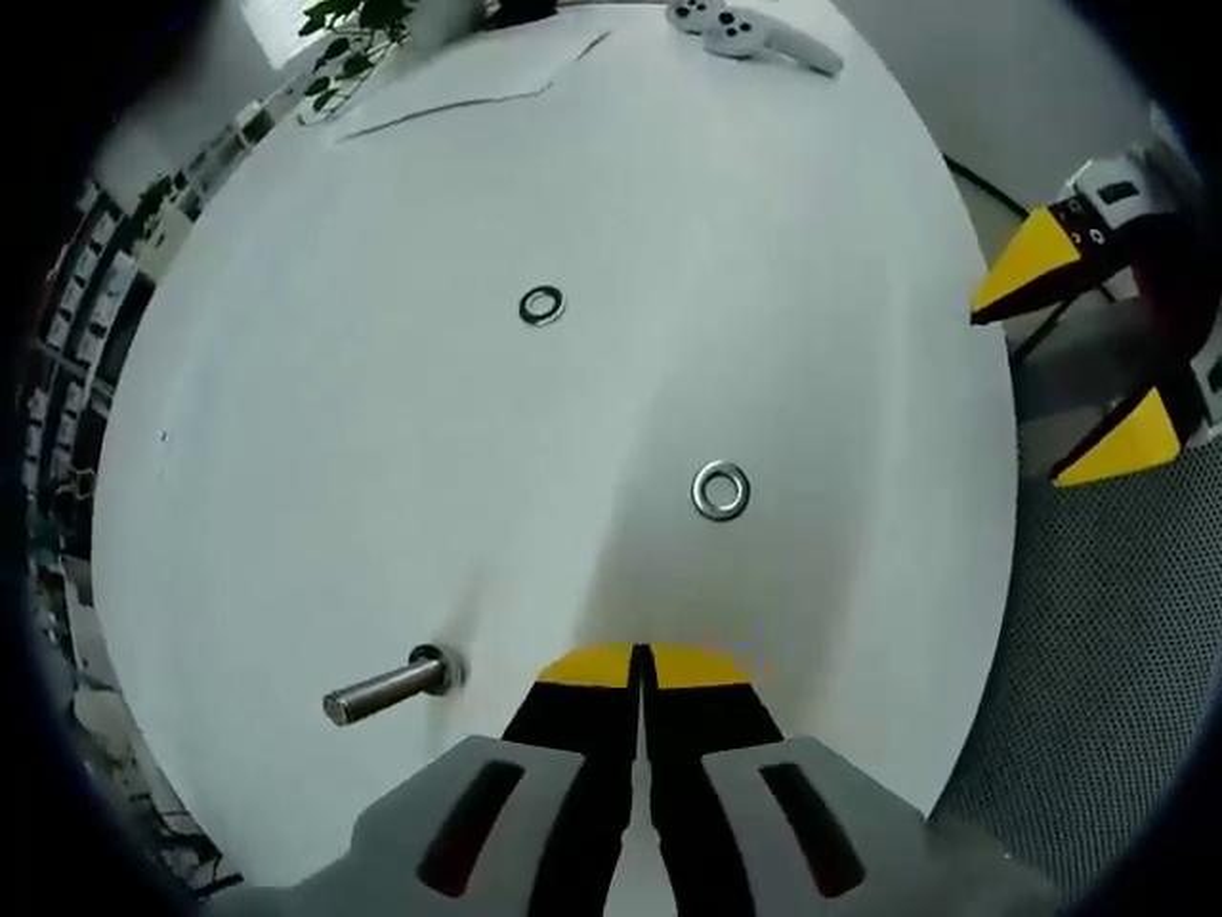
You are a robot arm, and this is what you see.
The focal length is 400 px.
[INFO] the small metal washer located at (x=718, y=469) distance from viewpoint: 5.3 in
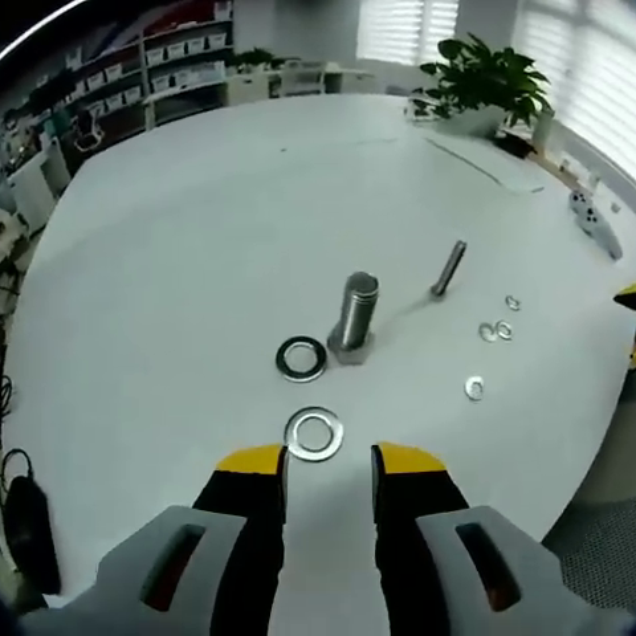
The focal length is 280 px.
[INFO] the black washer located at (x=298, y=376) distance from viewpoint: 7.5 in
